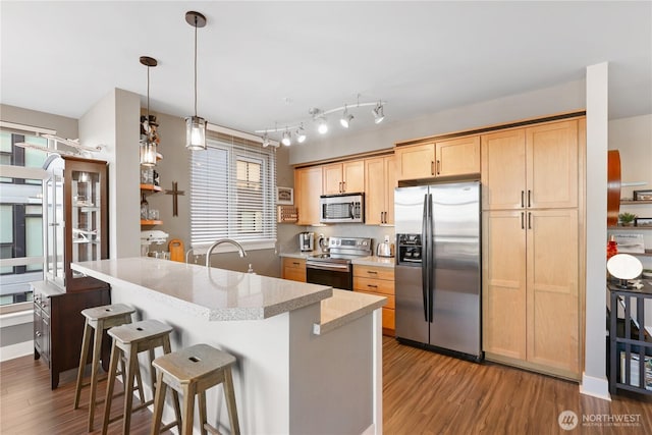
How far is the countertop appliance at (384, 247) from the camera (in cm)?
444.1
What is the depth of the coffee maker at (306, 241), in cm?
521.1
